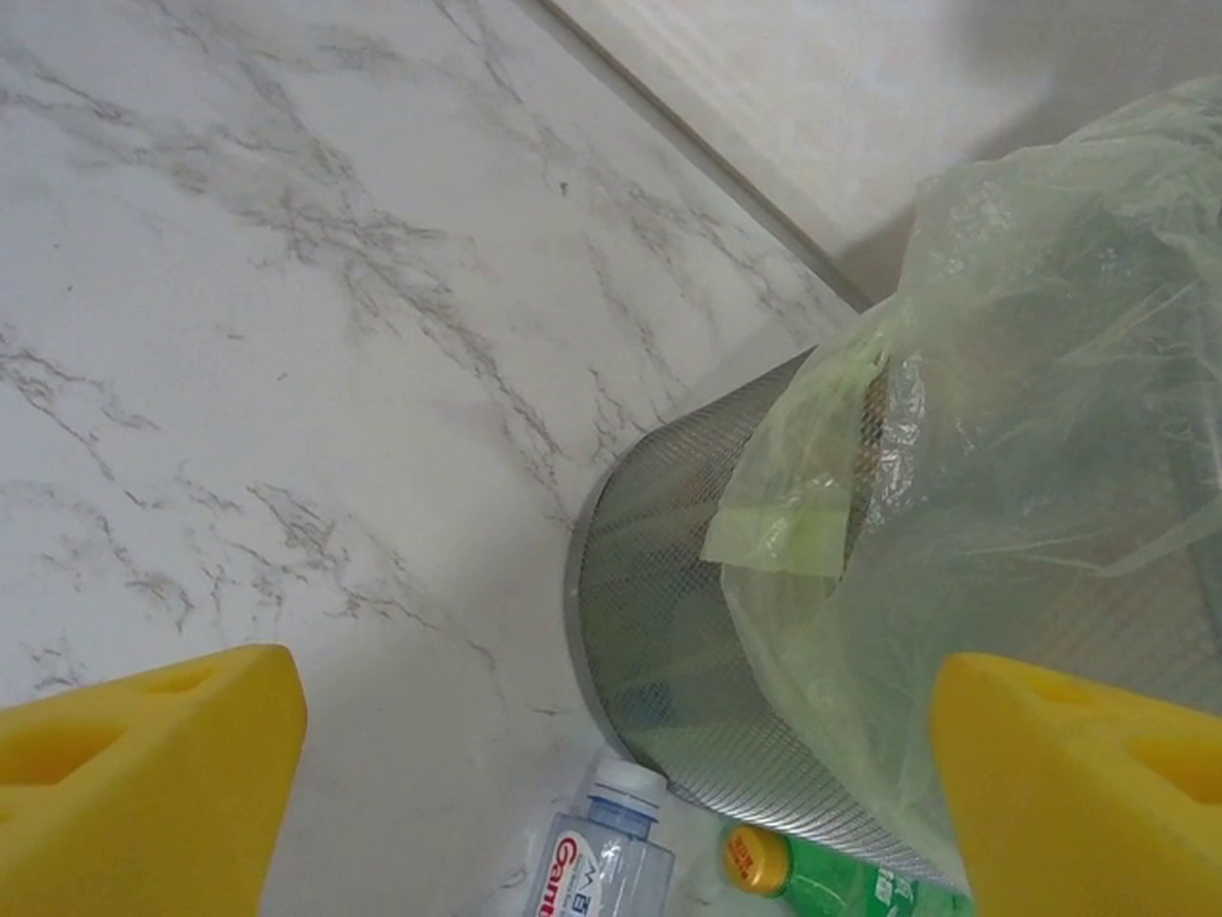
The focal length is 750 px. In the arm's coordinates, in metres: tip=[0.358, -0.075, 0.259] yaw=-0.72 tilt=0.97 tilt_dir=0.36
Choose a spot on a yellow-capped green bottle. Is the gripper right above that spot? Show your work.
Yellow-capped green bottle: pixel (758, 860)
Going straight down, the gripper lands at: (262, 683)
Offset right in the picture ≈ 0.220 m
Offset up in the picture ≈ -0.077 m
Picture right, in the arm's axes = (cos(yaw), sin(yaw)) = (cos(-0.72), sin(-0.72)) = (0.752, -0.659)
Picture up, in the arm's axes = (-sin(yaw), cos(yaw)) = (0.659, 0.752)
Move = offset right × picture right + offset up × picture up = 0.220 × (0.752, -0.659) + (-0.077) × (0.659, 0.752) = (0.115, -0.203) m
Goal = tip + move = (0.358, -0.075) + (0.115, -0.203) = (0.473, -0.278) m
Length of the move = √(0.115² + (-0.203)²) = 0.233 m
Lined up (within 0.02 m)? 0.233 ≥ 0.02, so no
